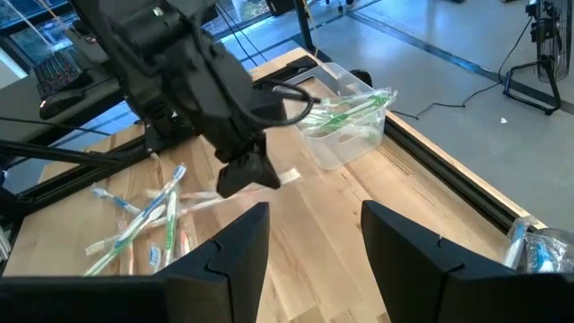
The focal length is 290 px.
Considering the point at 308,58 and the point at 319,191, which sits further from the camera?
the point at 308,58

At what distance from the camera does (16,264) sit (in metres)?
0.53

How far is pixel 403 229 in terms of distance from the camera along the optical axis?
0.08 m

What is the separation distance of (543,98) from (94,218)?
2.04m

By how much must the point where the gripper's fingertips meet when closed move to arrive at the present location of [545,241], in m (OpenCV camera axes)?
(0.209, 0.051, 0.139)

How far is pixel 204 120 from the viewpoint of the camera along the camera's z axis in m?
0.33

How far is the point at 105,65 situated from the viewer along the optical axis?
2.921 ft

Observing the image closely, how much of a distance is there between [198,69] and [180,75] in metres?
0.02

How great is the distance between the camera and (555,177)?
1.25 meters

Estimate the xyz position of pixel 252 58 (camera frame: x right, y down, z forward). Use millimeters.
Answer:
(-407, -1040, 2918)

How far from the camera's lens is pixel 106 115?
2.799ft

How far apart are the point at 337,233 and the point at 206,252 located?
0.36 meters

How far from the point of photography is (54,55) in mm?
1167

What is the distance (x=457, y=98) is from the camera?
1747mm

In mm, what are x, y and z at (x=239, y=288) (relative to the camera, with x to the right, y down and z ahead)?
(-12, 28, 64)

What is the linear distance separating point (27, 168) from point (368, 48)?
3.07m

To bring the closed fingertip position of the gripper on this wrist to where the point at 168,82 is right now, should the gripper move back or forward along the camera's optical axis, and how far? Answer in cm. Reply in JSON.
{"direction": "forward", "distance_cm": 18.4}

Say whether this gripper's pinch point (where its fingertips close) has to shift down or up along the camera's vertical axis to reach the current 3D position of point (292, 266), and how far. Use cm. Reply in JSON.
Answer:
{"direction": "down", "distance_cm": 12.2}

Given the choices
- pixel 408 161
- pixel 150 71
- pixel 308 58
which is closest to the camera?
pixel 150 71

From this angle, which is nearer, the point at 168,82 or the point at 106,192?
the point at 168,82

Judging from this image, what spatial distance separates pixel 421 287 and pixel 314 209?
37.7cm

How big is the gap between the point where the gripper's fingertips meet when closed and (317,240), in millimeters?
308

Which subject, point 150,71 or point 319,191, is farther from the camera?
point 319,191

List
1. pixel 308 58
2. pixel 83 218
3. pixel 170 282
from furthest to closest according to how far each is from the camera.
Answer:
pixel 308 58 > pixel 83 218 > pixel 170 282

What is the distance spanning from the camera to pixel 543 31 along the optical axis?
137.6 centimetres

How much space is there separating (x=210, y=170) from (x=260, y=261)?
50.7cm

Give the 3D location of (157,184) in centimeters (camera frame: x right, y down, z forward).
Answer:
(-27.3, 4.6, 58.1)
